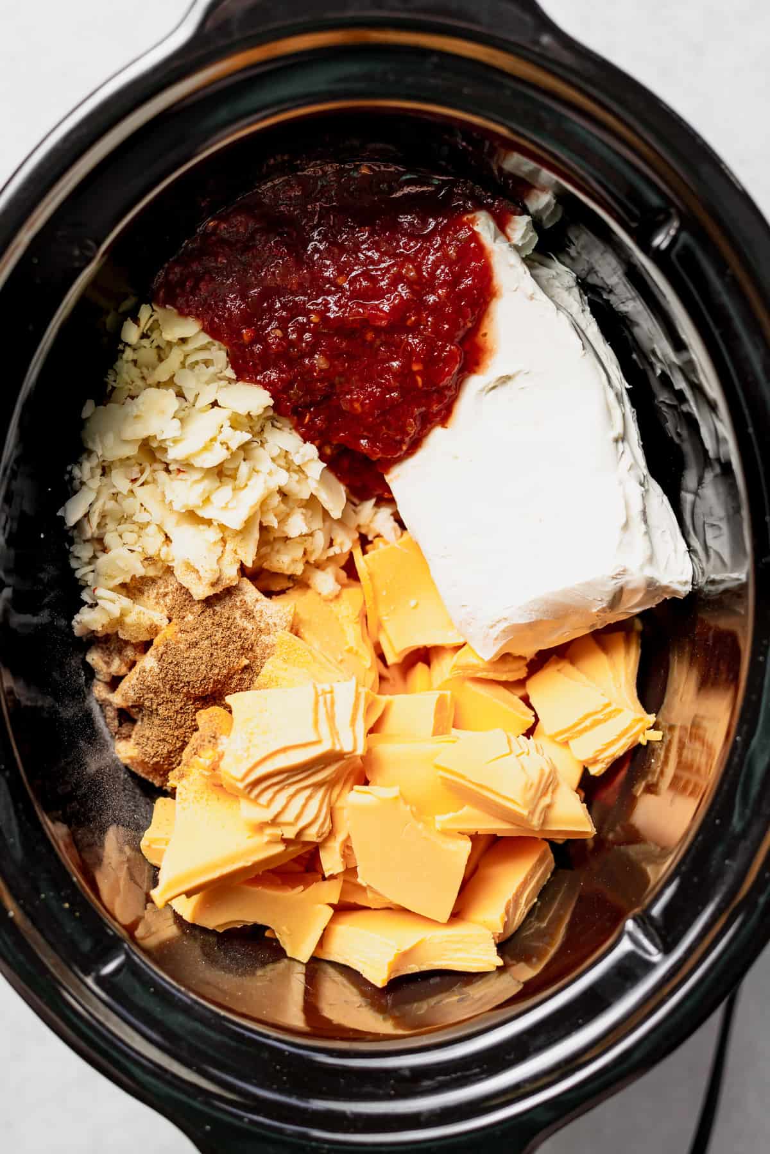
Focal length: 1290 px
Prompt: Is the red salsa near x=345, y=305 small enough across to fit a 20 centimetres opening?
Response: yes

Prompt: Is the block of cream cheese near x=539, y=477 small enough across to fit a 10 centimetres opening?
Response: yes

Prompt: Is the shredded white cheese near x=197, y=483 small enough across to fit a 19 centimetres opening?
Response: yes

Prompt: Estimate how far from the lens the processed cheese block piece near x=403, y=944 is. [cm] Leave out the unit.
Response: 35.8

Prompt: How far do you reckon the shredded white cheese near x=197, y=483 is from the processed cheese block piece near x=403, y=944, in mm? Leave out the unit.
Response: 143

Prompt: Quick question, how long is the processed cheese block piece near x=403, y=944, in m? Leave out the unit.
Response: 0.049

